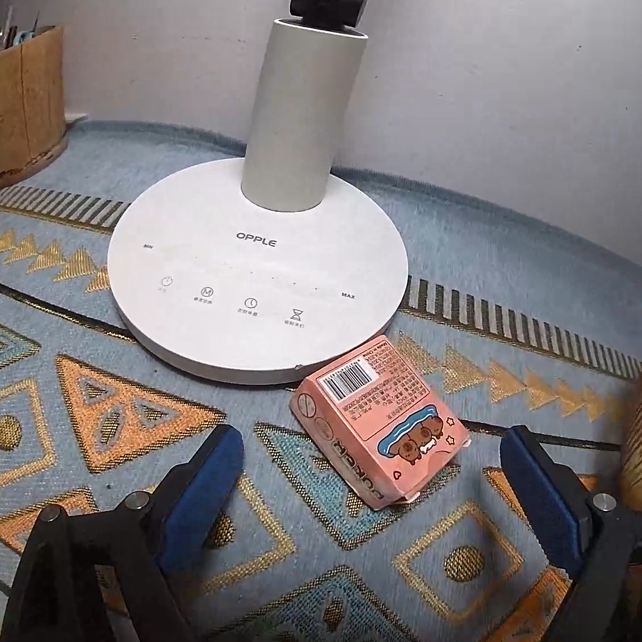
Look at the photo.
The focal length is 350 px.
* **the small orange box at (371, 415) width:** 0.06 m
